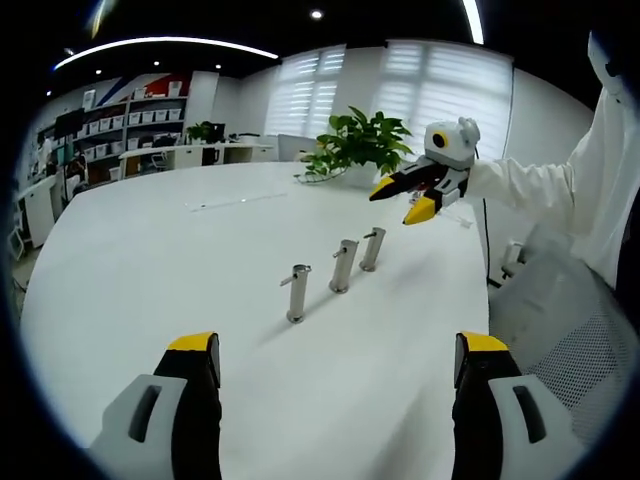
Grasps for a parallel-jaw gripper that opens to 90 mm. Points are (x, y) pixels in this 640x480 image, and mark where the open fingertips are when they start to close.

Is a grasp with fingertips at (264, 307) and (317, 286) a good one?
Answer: Yes

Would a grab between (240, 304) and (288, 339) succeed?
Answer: No

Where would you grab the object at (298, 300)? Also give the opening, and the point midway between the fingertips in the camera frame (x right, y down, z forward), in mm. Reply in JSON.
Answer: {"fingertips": [[273, 283], [318, 310]], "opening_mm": 54, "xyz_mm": [-37, 48, 190]}

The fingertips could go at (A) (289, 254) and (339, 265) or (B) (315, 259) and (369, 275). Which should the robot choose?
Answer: B

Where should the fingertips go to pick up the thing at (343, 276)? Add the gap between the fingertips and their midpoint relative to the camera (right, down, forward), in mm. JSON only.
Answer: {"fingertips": [[325, 262], [359, 273]], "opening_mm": 41, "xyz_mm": [9, 28, 246]}

